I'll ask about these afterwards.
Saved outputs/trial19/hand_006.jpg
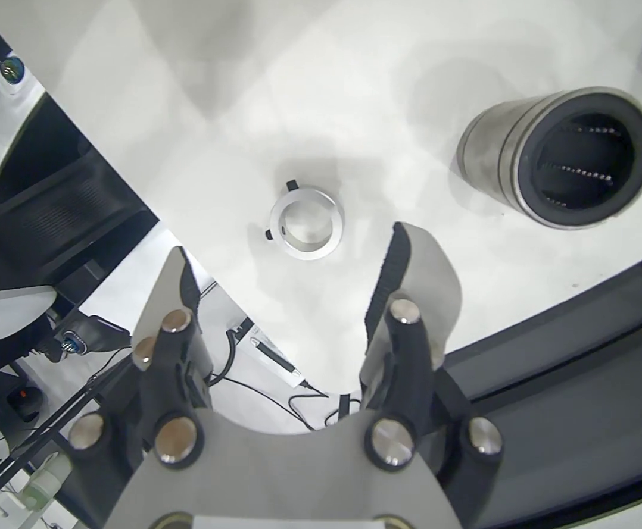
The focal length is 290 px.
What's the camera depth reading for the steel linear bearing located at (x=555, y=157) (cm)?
12.4 cm
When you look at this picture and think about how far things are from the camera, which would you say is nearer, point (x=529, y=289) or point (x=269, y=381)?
point (x=529, y=289)
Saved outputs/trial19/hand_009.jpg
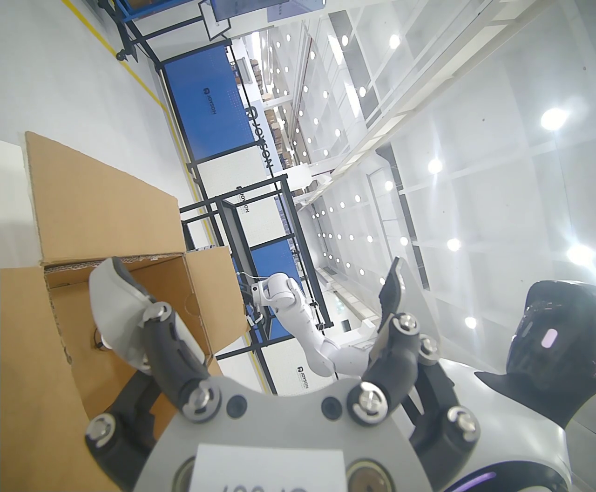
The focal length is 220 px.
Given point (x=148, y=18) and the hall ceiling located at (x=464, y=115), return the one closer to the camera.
point (x=148, y=18)
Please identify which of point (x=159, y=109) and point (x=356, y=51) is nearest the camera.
point (x=159, y=109)
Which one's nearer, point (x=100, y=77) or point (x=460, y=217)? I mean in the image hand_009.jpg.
point (x=100, y=77)
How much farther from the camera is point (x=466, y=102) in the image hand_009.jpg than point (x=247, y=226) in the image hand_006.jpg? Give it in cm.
372.3 cm
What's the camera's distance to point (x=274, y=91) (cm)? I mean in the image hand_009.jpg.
586.2 cm
